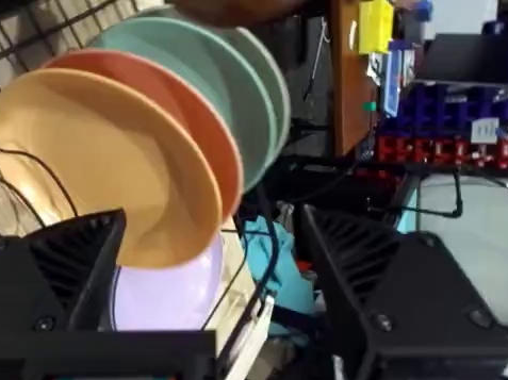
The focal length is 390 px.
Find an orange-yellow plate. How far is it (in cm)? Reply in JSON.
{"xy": [126, 160], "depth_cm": 26.9}
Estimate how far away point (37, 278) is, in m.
0.140
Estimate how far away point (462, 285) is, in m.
0.139
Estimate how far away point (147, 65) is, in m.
0.233
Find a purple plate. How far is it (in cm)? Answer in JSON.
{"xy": [161, 297], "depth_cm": 42.3}
